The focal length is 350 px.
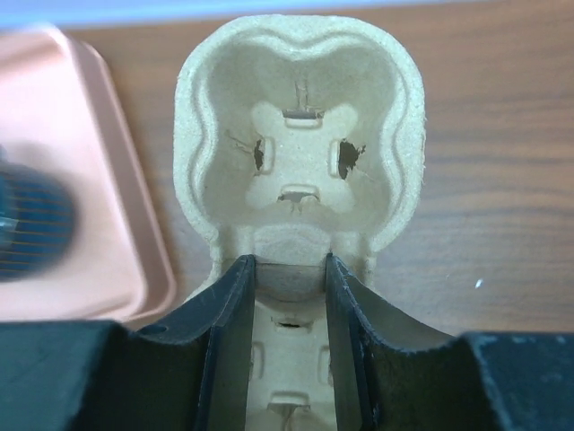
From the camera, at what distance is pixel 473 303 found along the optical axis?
0.258 meters

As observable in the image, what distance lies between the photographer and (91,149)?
0.273 metres

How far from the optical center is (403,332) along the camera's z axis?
2.78 inches

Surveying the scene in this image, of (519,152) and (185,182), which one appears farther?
(519,152)

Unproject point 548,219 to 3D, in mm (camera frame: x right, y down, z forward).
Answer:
(188, -1, 258)

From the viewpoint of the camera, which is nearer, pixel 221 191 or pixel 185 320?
pixel 185 320

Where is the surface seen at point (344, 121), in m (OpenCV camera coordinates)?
(0.025, -0.049, 0.175)

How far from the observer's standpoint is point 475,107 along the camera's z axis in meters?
0.268

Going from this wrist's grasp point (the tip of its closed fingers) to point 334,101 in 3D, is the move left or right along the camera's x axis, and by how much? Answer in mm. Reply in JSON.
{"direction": "right", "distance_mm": 21}

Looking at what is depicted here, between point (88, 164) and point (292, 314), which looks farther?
point (88, 164)

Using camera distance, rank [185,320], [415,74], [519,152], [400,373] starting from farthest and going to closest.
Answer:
[519,152], [415,74], [185,320], [400,373]

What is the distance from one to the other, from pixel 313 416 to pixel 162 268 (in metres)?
0.159

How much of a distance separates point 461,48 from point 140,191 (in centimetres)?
27.4

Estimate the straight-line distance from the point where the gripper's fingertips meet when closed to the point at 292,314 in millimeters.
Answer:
24

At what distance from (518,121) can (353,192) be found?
179 millimetres

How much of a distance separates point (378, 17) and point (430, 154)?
4.65 inches

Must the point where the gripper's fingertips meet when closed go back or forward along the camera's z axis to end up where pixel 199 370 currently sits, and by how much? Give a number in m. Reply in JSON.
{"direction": "back", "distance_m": 0.089}

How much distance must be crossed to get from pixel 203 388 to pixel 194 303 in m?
0.033

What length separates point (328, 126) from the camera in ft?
0.583

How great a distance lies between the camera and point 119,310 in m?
0.241

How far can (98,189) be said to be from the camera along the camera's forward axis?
0.270 m

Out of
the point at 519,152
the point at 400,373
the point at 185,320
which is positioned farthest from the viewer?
the point at 519,152

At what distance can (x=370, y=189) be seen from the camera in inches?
6.24

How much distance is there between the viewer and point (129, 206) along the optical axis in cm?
25.6

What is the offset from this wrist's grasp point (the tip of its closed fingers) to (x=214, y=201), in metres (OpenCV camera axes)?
(-0.033, -0.026, 0.005)

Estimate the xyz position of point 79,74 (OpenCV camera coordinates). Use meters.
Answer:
(-0.157, -0.108, 0.255)

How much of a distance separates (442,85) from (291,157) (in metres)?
0.165
